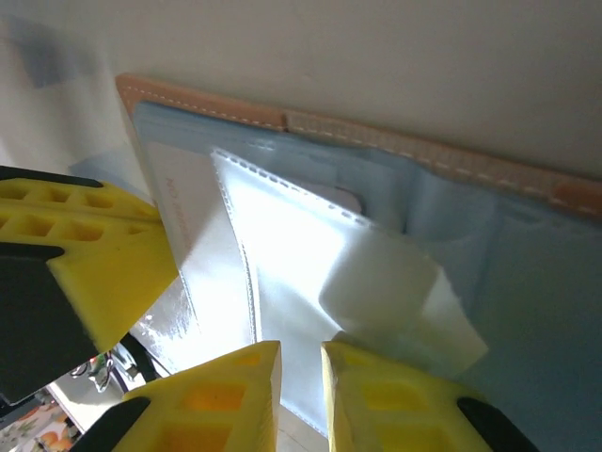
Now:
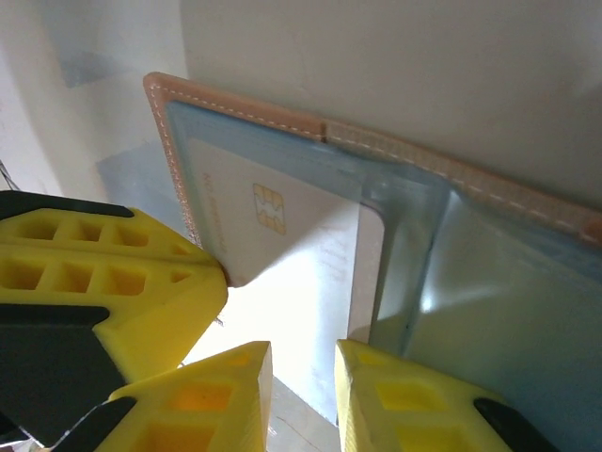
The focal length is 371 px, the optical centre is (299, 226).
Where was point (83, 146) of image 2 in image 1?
[55, 148]
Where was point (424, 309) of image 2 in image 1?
moved
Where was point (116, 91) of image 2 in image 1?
[87, 92]
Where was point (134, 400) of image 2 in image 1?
on the gripper
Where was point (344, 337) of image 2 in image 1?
moved
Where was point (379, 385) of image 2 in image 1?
on the gripper
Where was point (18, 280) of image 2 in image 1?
out of view
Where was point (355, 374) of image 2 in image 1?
on the gripper
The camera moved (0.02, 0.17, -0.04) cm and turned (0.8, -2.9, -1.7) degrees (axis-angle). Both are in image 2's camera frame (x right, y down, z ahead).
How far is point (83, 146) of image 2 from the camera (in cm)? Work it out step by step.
Same point in image 1: (55, 148)
Lens distortion: small
With the camera's turn undone = (55, 148) rotated by (-0.8, 2.9, 1.7) degrees = (84, 149)
Disparity in y = 149 - 146 = 3 px, too small to triangulate
Depth by eye ~ 19.6 cm
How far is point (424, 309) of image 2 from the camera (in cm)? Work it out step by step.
Same point in image 1: it moved, so can't triangulate
Depth by eye ~ 7.1 cm
